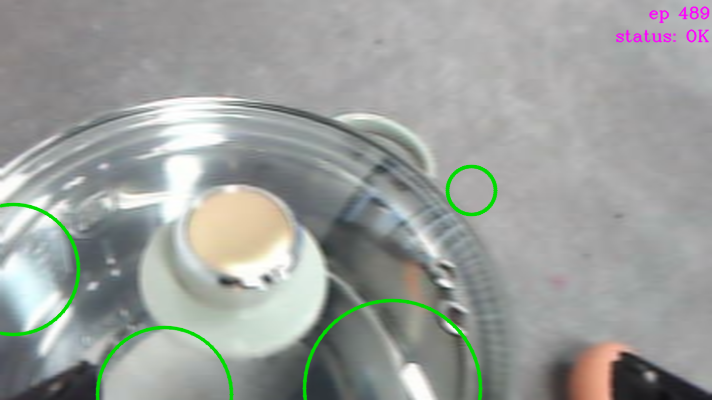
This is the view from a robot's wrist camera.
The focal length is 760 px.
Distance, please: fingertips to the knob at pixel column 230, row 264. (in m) 0.142m
